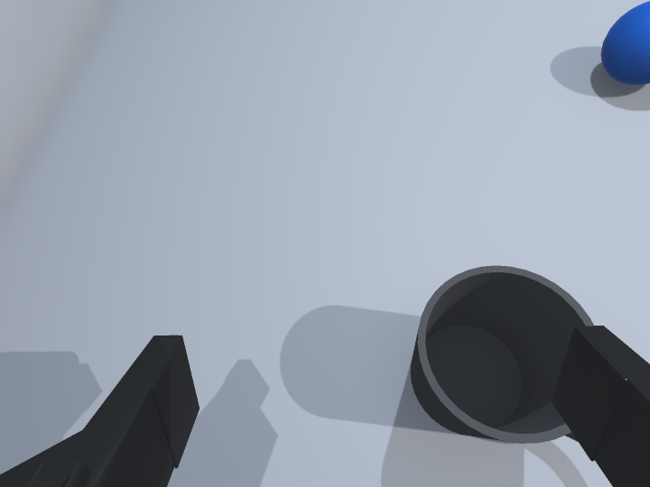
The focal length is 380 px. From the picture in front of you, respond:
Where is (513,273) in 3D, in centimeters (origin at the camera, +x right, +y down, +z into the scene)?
(7.8, 1.3, 15.7)

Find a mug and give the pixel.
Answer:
(495,354)

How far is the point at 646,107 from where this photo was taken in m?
0.291

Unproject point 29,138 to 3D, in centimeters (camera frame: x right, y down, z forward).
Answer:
(-30.7, -10.9, 39.3)

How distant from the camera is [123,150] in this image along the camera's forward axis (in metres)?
0.370

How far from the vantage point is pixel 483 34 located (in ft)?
1.160

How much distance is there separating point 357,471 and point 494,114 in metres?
0.284

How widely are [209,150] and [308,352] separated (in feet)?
0.685

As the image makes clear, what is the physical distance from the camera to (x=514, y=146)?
296mm

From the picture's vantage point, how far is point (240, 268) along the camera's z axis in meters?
0.291

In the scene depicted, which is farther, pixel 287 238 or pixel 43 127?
pixel 43 127

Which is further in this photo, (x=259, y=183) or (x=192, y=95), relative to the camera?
(x=192, y=95)

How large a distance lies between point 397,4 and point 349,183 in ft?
0.737

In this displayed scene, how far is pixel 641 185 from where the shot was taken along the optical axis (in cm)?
26.5

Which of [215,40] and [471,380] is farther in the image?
[215,40]

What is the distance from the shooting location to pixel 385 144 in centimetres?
31.8

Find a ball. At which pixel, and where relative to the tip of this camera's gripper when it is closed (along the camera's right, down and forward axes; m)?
(629, 47), offset (0.204, -0.170, 0.178)

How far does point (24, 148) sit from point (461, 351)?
453 mm

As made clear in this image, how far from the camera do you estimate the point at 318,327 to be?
0.857 feet
